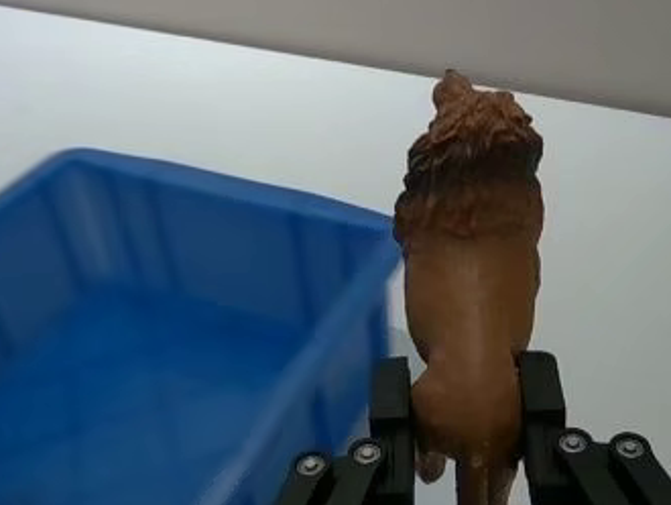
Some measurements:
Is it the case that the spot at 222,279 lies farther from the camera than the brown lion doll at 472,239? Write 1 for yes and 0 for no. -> 1
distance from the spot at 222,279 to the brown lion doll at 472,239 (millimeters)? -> 231mm
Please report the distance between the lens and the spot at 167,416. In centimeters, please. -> 34.7cm
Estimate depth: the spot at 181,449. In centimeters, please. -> 33.4cm
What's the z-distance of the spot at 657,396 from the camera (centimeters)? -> 32.8cm
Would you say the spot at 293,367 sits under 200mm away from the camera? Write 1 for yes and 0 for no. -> 0
